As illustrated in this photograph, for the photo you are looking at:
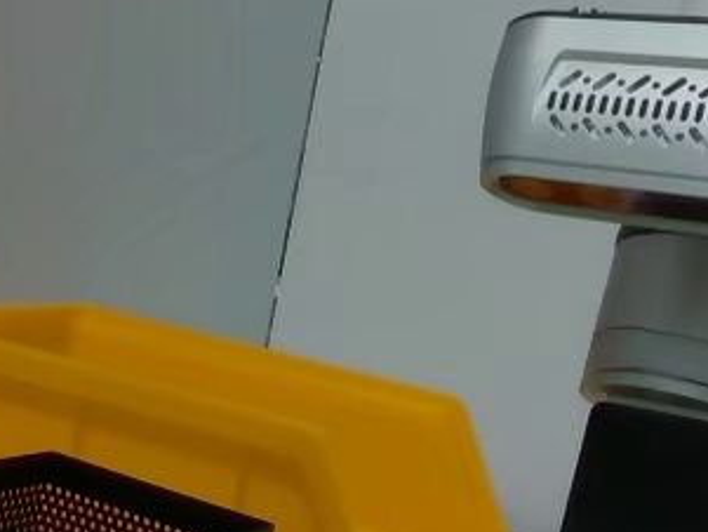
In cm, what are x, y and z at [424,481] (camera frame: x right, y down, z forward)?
(2.7, 8.4, 56.3)

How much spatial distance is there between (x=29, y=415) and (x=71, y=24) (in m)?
0.294

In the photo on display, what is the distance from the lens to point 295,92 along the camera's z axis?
37.08 inches

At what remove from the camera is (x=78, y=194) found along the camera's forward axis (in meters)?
0.751

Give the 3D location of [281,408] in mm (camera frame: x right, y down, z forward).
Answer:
(-30, 58, 585)

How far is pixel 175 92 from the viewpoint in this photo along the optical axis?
0.814 metres

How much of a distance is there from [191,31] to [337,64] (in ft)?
0.543

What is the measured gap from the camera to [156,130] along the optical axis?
804 millimetres

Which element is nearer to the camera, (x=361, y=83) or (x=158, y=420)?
(x=158, y=420)

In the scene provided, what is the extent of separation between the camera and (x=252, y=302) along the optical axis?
0.947m

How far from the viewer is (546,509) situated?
911 mm

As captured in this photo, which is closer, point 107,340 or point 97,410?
point 97,410

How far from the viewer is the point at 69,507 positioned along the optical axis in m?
0.384

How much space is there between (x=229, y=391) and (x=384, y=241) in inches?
14.56

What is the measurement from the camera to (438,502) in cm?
56.1

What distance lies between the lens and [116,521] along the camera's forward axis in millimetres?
377

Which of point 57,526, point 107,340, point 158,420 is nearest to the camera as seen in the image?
point 57,526

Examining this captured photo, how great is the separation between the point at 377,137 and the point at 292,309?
13.0cm

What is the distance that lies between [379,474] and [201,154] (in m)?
0.337

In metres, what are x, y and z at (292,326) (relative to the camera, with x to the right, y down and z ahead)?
(-0.041, 0.041, 0.973)

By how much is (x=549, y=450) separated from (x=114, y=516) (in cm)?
56.7

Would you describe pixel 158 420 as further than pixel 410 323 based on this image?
No

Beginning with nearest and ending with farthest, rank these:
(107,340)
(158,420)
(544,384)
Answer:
(158,420) < (107,340) < (544,384)
